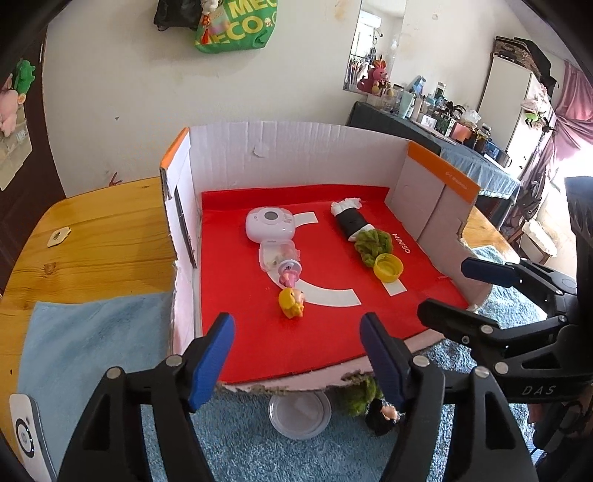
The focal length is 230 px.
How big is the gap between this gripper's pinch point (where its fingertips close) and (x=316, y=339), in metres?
0.046

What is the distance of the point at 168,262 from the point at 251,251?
90mm

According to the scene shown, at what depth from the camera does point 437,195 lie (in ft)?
0.755

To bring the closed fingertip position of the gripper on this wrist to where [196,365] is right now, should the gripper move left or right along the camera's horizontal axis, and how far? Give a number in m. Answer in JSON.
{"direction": "left", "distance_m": 0.036}

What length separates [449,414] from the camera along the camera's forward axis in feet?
0.417

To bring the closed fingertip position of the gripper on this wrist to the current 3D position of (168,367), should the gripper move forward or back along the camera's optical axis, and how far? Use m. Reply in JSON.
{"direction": "back", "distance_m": 0.064}

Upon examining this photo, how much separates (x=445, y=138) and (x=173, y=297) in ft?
4.036

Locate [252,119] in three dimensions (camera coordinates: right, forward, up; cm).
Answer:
(-23.5, 102.6, 72.9)

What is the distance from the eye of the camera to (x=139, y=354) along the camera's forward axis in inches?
5.38

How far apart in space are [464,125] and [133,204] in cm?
173.0

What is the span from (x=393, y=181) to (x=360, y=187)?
0.055 metres

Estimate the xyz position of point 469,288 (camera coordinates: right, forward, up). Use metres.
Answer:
(0.187, 0.195, -0.034)

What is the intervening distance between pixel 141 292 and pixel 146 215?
0.130 metres

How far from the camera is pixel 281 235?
0.713 feet

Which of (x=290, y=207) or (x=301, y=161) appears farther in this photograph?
(x=290, y=207)

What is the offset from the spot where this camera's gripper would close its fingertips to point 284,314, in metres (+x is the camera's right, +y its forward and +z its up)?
(-0.010, 0.048, -0.011)

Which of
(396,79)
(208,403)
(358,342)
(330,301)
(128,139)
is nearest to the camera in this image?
(208,403)

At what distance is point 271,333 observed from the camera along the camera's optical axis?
0.165 m

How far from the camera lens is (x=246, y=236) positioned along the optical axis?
0.774 ft

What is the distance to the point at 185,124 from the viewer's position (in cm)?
92.1

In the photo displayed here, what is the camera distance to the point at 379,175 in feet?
0.938

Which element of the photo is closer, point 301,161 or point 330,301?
point 330,301

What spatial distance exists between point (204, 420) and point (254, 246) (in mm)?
167

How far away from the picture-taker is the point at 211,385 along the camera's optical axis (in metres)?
0.076

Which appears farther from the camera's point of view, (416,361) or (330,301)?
(330,301)

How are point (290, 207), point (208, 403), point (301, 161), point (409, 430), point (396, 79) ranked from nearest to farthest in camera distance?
1. point (409, 430)
2. point (208, 403)
3. point (301, 161)
4. point (290, 207)
5. point (396, 79)

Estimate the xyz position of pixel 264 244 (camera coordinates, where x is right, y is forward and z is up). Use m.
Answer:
(-0.031, 0.212, 0.012)
